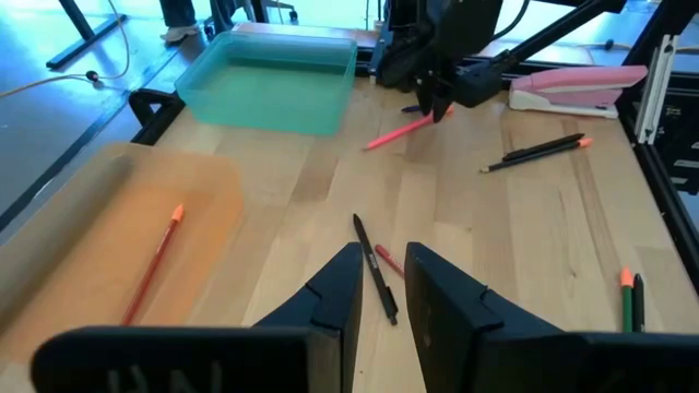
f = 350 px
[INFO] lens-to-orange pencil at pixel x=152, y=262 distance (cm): 41
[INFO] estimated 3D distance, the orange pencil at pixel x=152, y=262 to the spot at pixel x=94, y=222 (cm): 11
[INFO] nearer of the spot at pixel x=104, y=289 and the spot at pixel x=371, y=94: spot at pixel x=104, y=289
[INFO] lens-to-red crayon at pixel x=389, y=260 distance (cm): 41
